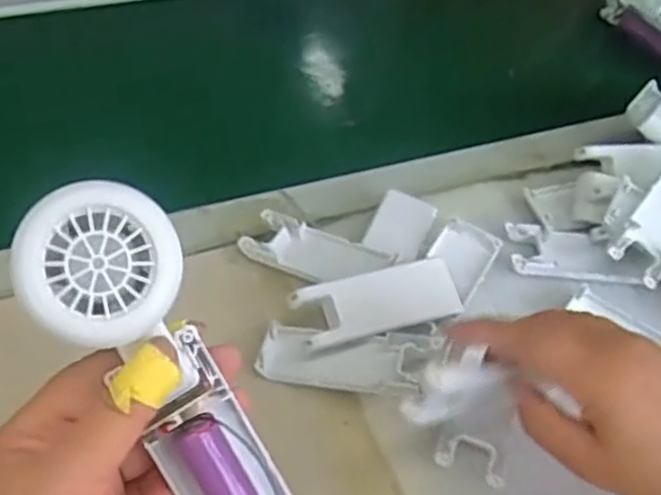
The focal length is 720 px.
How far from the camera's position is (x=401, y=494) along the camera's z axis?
39.4 centimetres

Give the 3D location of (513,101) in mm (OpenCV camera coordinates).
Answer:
(316, -254, 1283)

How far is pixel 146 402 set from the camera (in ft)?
0.803

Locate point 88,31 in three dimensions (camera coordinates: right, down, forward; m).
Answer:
(-0.256, -0.228, 0.749)

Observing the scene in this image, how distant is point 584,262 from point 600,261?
0.011m

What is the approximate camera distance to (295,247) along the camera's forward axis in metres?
0.486

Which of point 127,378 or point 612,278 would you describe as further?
point 612,278

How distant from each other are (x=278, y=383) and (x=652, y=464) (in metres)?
0.198

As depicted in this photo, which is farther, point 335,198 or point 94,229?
point 335,198

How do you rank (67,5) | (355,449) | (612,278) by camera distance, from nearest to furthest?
(355,449) → (612,278) → (67,5)

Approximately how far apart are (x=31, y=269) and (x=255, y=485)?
12.0cm

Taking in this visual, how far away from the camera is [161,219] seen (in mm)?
250

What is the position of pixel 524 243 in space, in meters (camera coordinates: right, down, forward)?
(0.136, -0.003, 0.523)

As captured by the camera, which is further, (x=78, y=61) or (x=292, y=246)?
(x=78, y=61)

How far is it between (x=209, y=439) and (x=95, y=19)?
604 mm

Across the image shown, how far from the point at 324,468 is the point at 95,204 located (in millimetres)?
223

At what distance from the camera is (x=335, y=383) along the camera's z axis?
417 mm

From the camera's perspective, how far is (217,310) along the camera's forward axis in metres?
0.460

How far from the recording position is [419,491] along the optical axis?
1.294 ft

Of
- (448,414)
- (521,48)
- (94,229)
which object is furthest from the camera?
(521,48)

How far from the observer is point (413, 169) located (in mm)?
572

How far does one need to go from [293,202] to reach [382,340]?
0.145 metres

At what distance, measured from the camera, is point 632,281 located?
1.663 ft
